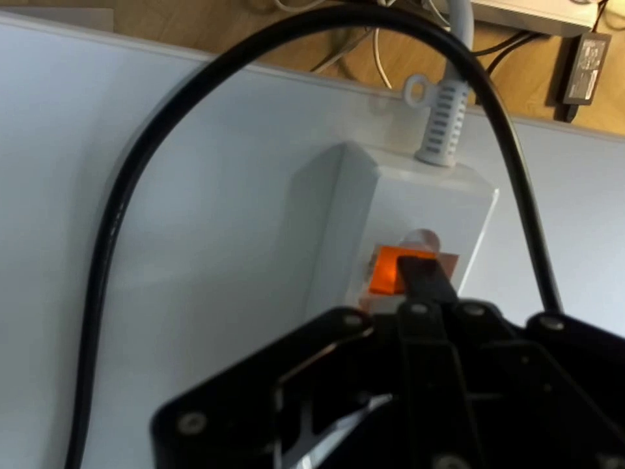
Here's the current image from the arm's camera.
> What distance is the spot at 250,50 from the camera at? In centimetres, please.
around 16.6 cm
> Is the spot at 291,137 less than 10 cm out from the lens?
no
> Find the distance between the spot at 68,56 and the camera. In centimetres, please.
around 16.6 cm
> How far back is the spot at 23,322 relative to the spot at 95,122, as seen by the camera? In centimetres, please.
around 2.8 cm
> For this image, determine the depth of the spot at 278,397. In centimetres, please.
around 9.5 cm
